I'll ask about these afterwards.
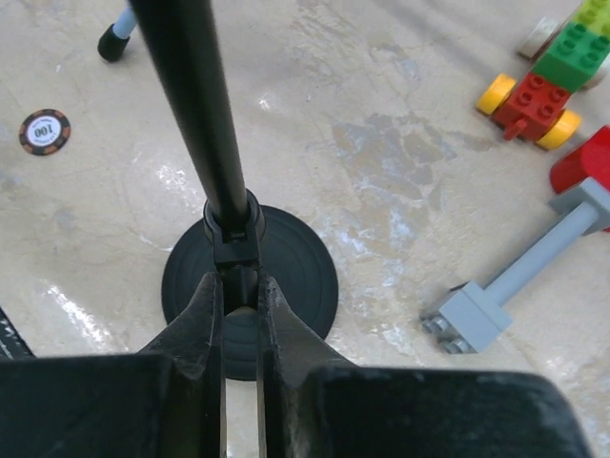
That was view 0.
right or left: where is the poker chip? left
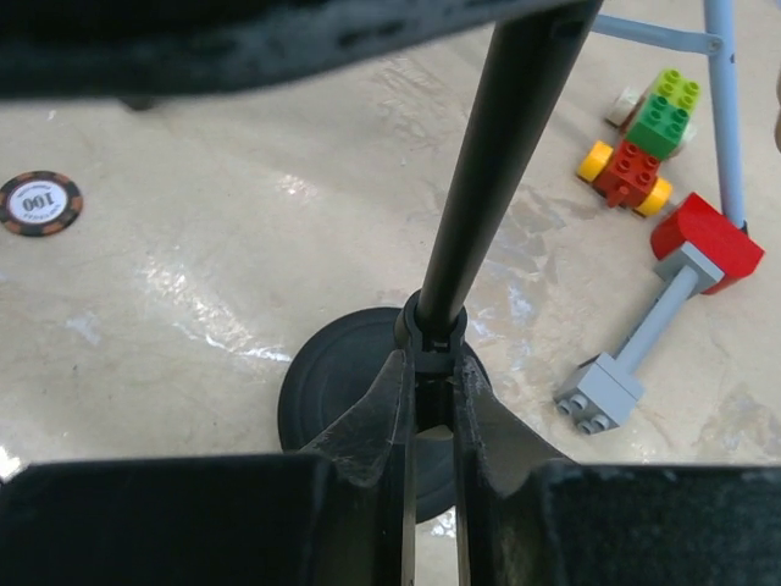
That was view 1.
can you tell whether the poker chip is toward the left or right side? left
